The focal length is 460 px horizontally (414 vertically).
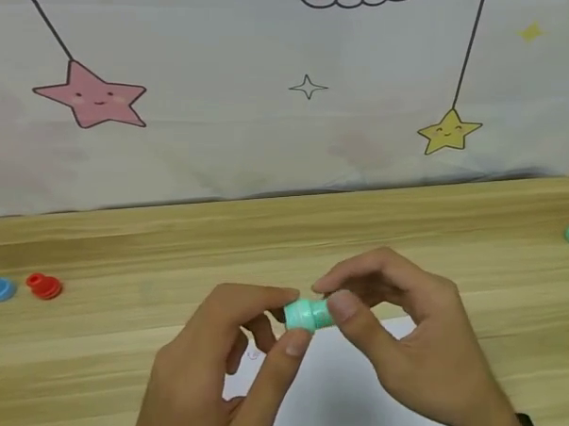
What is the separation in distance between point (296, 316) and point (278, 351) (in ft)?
0.074

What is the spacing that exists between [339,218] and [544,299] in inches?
11.35

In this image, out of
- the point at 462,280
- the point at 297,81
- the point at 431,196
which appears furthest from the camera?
the point at 431,196

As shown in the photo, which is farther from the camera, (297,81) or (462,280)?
(462,280)

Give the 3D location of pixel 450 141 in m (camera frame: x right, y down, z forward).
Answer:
(0.225, -0.107, 0.595)

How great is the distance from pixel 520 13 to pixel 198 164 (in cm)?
41.9

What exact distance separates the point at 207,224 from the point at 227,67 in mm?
253

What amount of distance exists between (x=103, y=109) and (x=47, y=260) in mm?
234

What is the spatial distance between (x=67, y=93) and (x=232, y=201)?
0.246m

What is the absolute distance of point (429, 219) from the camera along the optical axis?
2.048 feet

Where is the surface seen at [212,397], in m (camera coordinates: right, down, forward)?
(-0.035, 0.106, 0.268)

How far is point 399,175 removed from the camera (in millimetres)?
653

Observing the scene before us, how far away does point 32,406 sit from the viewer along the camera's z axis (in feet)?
1.731

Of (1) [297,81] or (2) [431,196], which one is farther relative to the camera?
(2) [431,196]

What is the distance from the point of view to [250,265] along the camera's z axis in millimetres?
615

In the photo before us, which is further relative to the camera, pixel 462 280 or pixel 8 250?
pixel 8 250

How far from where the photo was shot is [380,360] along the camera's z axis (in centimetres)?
27.2

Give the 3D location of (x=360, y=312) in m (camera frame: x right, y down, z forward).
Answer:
(0.044, 0.063, 0.268)

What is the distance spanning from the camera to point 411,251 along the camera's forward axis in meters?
0.604

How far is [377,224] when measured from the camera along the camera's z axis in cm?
63.0

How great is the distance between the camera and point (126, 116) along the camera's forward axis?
538mm

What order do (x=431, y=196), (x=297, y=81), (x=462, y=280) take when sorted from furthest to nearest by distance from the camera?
(x=431, y=196) → (x=462, y=280) → (x=297, y=81)

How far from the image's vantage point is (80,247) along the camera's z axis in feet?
2.111
